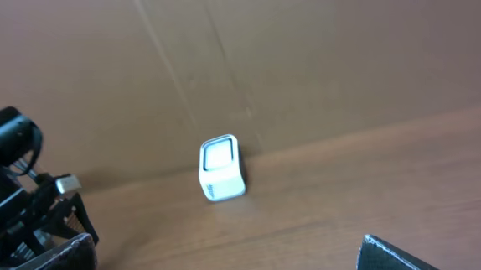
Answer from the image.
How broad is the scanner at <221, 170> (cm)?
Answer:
9.5 cm
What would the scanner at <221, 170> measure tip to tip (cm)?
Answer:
14.7 cm
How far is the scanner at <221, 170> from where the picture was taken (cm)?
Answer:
56.2 cm
